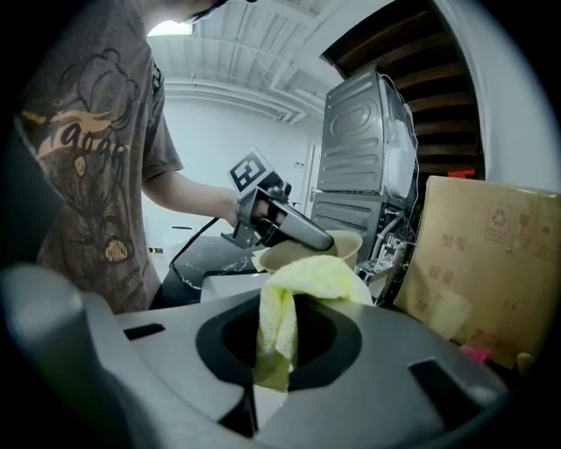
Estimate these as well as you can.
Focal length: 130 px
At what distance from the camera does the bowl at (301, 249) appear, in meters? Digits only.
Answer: 0.188
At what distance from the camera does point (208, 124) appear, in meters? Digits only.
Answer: 1.648
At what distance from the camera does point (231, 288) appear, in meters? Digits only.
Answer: 0.287
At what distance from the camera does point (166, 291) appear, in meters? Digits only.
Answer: 0.202
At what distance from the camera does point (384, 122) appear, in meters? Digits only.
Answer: 0.455
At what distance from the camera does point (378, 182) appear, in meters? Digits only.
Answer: 0.516
